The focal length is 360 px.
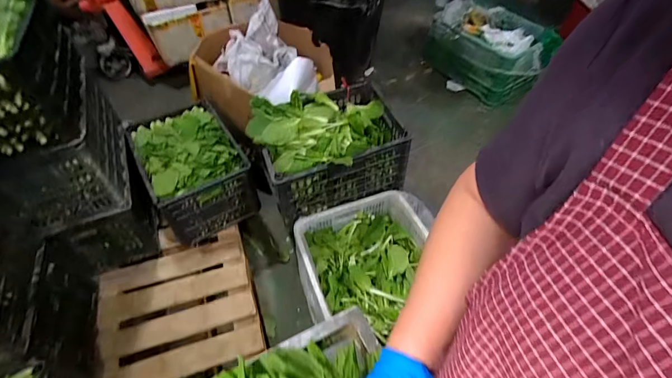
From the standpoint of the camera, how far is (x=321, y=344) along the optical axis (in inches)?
20.09

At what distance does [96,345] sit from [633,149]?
137.9 cm

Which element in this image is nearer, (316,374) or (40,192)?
(316,374)

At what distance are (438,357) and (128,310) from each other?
3.977ft

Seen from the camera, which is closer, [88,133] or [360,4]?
[88,133]

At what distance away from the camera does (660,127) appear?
0.167 m

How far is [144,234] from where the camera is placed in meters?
1.292

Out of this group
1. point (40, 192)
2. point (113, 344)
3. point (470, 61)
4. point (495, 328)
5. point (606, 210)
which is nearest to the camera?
point (606, 210)

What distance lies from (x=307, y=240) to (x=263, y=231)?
339mm

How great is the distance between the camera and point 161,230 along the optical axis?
142.0cm

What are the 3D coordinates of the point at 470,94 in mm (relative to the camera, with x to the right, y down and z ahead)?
(778, -545, 2069)

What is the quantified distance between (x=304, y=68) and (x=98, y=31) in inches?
59.91

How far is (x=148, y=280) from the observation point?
1.271m

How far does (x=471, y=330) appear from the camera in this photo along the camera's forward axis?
9.56 inches

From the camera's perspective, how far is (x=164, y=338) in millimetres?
1163

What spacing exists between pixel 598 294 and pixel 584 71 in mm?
126

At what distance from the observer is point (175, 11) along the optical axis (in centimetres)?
203.2

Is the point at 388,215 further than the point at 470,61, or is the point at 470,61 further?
the point at 470,61

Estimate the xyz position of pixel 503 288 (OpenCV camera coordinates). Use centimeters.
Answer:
(10.5, 6.2, 22.4)

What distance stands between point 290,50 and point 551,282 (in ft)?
5.147

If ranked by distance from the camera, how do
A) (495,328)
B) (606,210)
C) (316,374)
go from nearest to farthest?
(606,210), (495,328), (316,374)

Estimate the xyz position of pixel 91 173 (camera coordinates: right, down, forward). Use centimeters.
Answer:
(-70.0, -4.6, 102.2)

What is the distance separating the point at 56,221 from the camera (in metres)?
1.086
